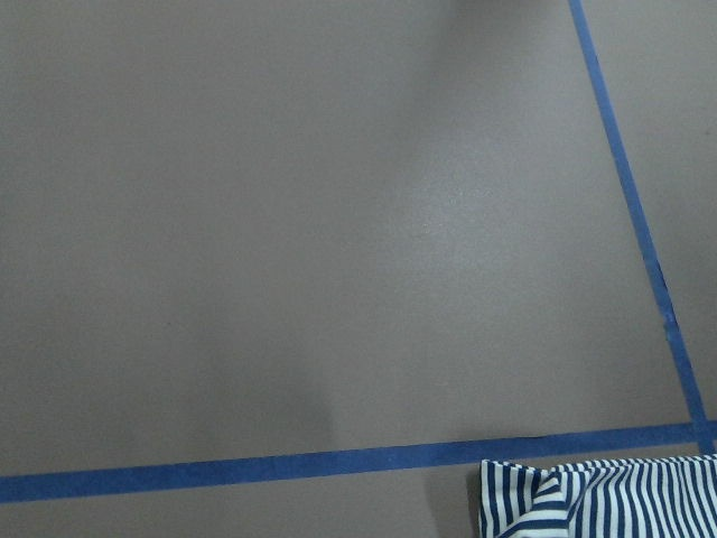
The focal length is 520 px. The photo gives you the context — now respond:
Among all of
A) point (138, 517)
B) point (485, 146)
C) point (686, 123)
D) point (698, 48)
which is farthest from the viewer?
point (698, 48)

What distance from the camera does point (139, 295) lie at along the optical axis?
0.789 ft

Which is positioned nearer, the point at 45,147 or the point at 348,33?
the point at 45,147

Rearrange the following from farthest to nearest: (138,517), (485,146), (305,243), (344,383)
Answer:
(485,146) → (305,243) → (344,383) → (138,517)

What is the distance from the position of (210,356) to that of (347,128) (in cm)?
14.6

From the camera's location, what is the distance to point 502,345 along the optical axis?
0.871 ft

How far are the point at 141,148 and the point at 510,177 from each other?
203 millimetres

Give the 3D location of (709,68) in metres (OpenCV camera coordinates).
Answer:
(0.250, -0.145, 0.369)

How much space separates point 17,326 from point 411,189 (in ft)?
0.658

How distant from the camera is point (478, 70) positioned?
0.327m

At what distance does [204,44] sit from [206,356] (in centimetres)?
18.0

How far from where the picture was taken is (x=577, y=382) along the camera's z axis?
26.6cm

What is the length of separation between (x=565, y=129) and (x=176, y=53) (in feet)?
0.771

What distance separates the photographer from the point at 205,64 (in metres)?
0.292

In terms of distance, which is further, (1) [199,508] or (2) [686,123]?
(2) [686,123]

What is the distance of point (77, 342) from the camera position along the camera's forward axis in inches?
9.00

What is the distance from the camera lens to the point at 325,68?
1.004 feet

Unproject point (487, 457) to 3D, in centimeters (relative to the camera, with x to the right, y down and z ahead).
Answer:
(6.0, 8.7, 24.4)

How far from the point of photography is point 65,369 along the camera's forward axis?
8.82 inches

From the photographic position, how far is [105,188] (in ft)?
0.839

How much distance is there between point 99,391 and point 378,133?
0.633 ft

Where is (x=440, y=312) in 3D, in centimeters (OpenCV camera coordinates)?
(4.2, 2.0, 26.6)
